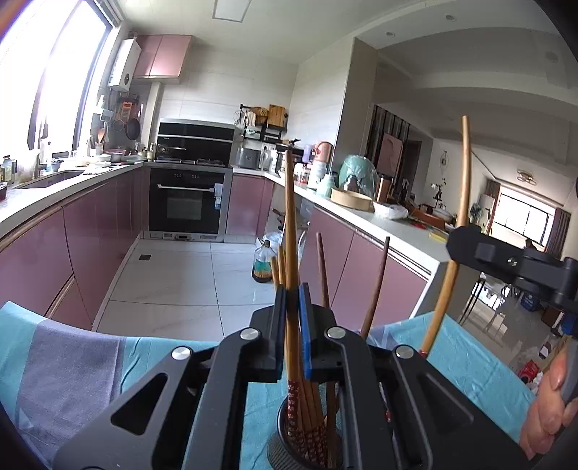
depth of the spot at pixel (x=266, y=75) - 2.27 m.
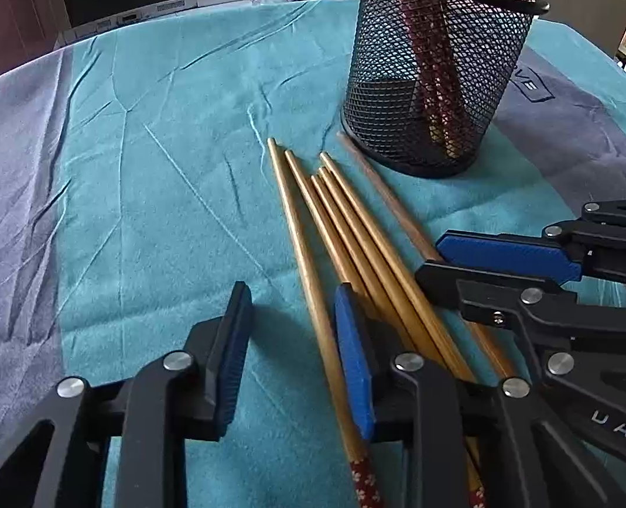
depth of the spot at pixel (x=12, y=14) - 0.83 m.
